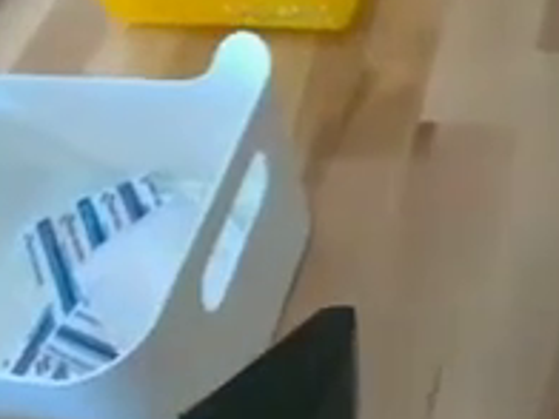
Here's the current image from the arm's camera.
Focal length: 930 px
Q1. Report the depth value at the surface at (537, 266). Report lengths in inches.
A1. about 12.7 inches

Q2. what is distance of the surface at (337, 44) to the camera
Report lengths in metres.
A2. about 0.430 metres

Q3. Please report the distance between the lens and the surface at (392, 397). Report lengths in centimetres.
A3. about 30.8 centimetres

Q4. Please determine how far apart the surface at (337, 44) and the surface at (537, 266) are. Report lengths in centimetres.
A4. about 15.9 centimetres

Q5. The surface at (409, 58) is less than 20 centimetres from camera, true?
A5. no

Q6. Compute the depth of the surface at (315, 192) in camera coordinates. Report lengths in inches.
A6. about 14.8 inches

